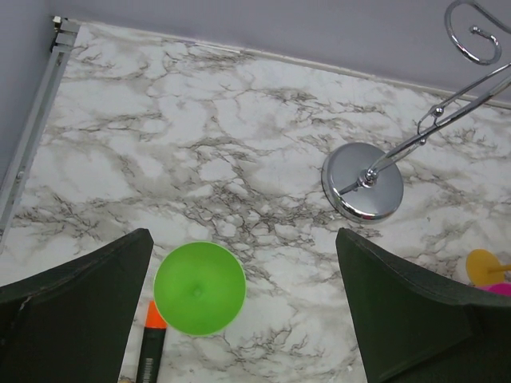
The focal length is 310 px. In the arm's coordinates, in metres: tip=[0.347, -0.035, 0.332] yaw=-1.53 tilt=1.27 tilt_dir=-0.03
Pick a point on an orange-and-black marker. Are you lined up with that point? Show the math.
Orange-and-black marker: pixel (152, 350)
Spot straight below the gripper: (207, 287)
Gap right in the image: about -0.060 m
Gap up in the image: about -0.073 m
Image right, in the arm's axes = (cos(yaw), sin(yaw)) = (cos(-1.53), sin(-1.53)) = (0.041, -0.999)
Image up, in the arm's axes = (-sin(yaw), cos(yaw)) = (0.999, 0.041)
Move = gap right * image right + gap up * image up = -0.060 * (0.041, -0.999) + (-0.073) * (0.999, 0.041) = (-0.075, 0.057) m
Goal = tip + move = (0.347, -0.035) + (-0.075, 0.057) = (0.272, 0.022) m
Length of the move = sqrt((-0.075)^2 + 0.057^2) = 0.094 m
Lined up (within 0.02 m)? 0.094 >= 0.02, so no
